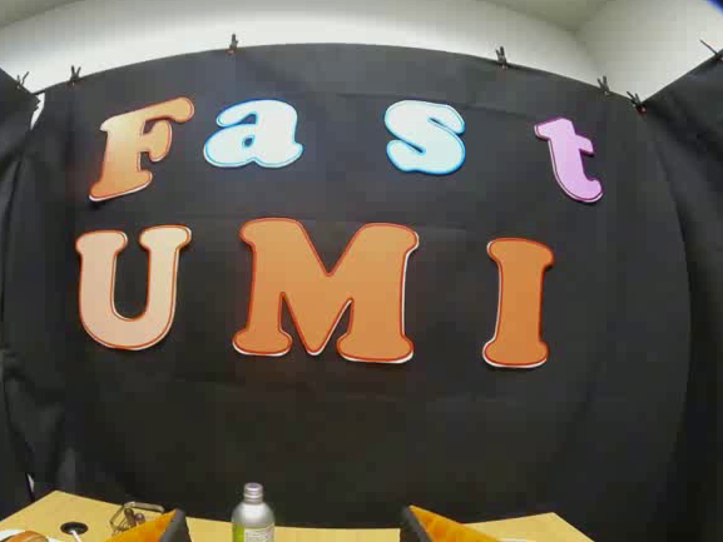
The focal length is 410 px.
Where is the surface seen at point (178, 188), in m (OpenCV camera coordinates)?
(-0.409, -0.237, 0.872)

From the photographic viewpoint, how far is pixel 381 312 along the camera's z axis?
31.66 inches

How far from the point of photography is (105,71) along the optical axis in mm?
981

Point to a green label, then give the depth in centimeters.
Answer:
(252, 533), 43.2 centimeters

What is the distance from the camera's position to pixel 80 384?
79.6cm

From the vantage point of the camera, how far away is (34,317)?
81.5cm

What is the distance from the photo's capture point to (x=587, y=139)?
37.69 inches

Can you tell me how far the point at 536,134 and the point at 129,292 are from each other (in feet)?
3.56

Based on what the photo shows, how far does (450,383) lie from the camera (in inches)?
30.98

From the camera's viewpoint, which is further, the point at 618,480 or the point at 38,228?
the point at 38,228

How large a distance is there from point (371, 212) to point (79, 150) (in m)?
0.83

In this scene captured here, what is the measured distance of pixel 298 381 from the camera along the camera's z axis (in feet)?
2.55

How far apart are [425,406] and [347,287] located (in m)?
0.31

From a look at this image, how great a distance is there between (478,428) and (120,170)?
42.81 inches

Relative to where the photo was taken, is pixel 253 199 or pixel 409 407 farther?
pixel 253 199

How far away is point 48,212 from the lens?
882 mm

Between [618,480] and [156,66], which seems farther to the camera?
[156,66]

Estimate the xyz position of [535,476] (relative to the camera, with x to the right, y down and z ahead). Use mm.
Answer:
(417, 495, 756)
